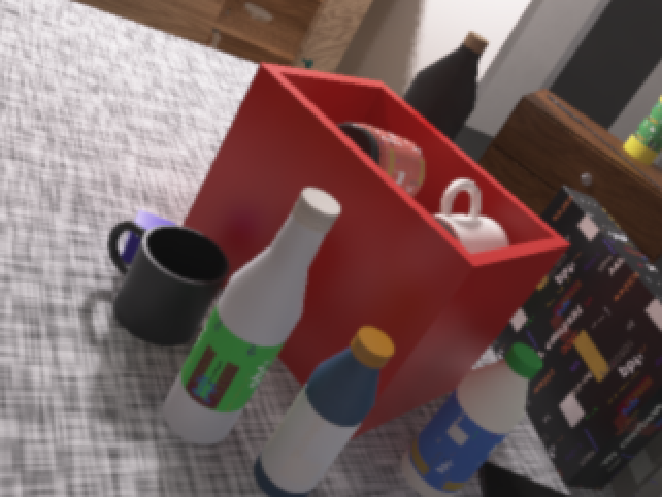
Tell me the distance from the camera to the bottle at pixel 248,326. No need to be exact.
Answer: 534mm.
Tell me the distance from the camera to point 42,491. No need to be exact.
Answer: 505mm.
Tell me the distance from the camera to point 133,302. No need to be exact.
Answer: 648mm.
Tell me the distance from the camera to point 429,378. No need to be exact.
Answer: 722mm.
Tell me the distance from the camera to point 576,434. No need to be exact.
Answer: 786mm.
Tell me the distance from the camera to point 392,382. No need to be exact.
Answer: 647mm.
What is the direct line distance between the bottle at pixel 248,326 and point 576,434? No need to be exact.
Answer: 440mm.
